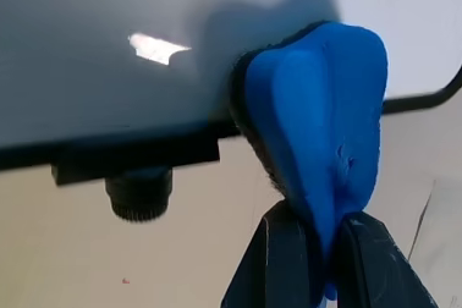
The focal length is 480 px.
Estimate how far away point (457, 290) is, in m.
0.911
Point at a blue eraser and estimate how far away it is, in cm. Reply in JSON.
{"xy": [314, 88], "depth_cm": 10.3}
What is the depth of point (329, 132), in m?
0.108
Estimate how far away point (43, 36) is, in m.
0.088
